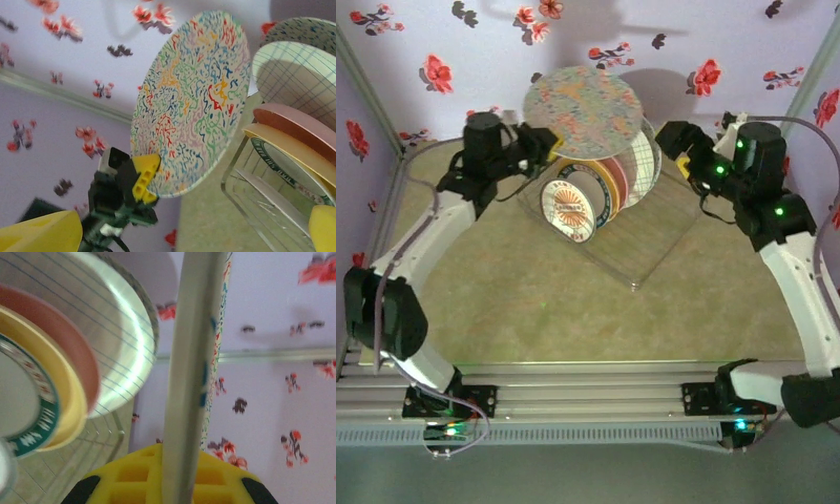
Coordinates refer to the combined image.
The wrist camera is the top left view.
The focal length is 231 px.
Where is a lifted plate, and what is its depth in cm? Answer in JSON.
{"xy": [192, 99], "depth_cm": 29.4}
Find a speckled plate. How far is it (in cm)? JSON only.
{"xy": [330, 37], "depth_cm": 29.0}
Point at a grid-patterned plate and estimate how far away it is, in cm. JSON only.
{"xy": [319, 93], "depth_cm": 34.1}
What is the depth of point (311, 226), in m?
0.093
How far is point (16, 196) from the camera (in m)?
0.665
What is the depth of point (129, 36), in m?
0.568
